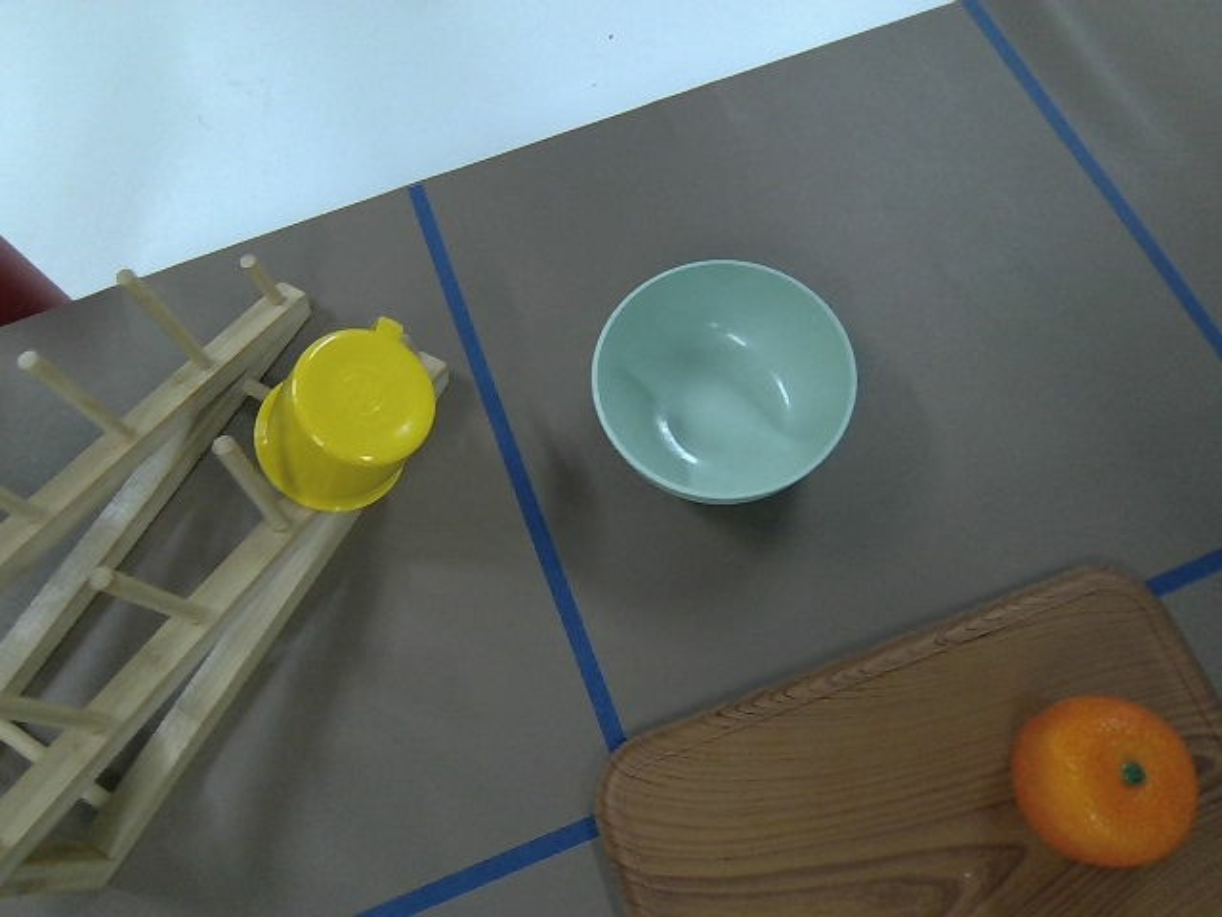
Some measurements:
more distant of the pale green bowl / the brown wooden board = The pale green bowl.
width across the yellow cup = 2.5 inches.
dist the yellow cup @ <340, 425> to the brown wooden board @ <846, 791> = 11.5 inches.
longest side of the yellow cup = 3.8 inches.
the yellow cup distance from viewpoint = 15.7 inches.
